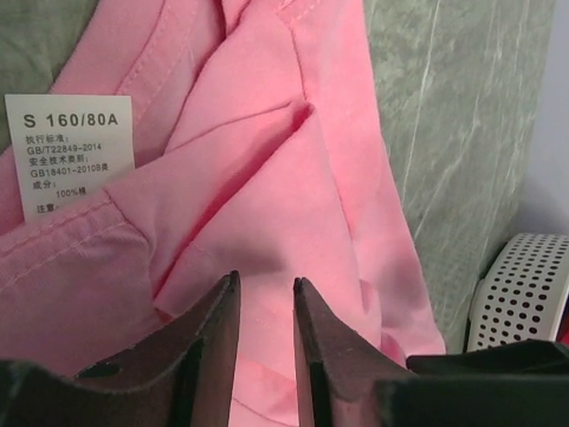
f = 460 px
Drag the white perforated container @ column 521, row 296 horizontally toward the nearest side edge of the frame. Which of its sides is at the back, left or right?
Answer: left
Could the gripper sweep through the whole right half of the photo and hit the white perforated container @ column 521, row 296?
Answer: yes
